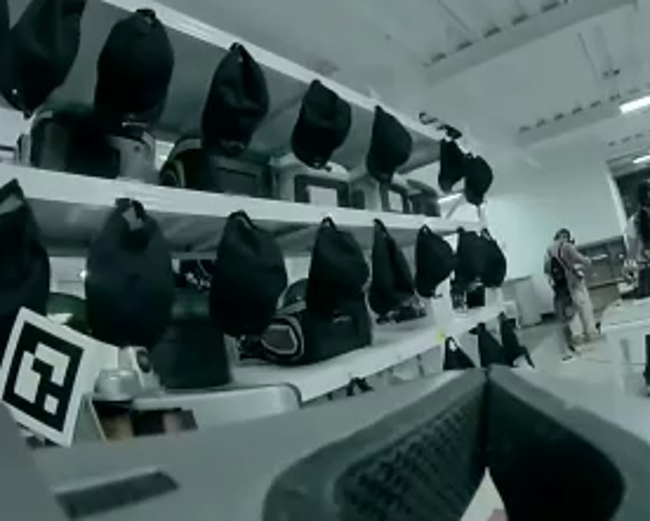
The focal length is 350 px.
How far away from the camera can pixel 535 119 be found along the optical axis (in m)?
3.36

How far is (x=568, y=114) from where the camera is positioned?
3.17 m

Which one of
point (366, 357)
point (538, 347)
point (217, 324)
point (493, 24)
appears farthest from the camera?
point (538, 347)

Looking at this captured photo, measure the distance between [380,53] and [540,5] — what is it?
121.5 centimetres

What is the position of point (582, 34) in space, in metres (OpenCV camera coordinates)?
(1.810, -1.730, 1.827)

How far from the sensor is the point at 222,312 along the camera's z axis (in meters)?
0.77

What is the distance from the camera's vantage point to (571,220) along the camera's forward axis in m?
3.67

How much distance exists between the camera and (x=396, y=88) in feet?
7.33

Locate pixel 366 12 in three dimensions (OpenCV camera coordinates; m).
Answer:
(0.141, -1.523, 1.941)

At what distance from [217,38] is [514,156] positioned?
13.409 feet

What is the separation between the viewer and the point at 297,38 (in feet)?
7.25

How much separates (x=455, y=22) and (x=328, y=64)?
100.2 centimetres

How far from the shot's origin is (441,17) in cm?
193.3

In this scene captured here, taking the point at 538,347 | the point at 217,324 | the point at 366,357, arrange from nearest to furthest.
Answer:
the point at 217,324 → the point at 366,357 → the point at 538,347

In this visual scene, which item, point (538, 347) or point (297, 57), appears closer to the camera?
point (297, 57)

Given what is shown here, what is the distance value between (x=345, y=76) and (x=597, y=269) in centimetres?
393.8

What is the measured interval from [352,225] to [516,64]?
8.066 ft

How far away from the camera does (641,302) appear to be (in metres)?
1.63

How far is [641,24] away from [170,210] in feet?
10.49

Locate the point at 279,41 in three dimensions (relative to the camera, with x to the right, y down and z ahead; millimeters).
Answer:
(-403, -1415, 2232)

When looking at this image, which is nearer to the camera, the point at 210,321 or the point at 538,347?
the point at 210,321

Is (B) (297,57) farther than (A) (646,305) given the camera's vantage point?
Yes

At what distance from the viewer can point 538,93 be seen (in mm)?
2783
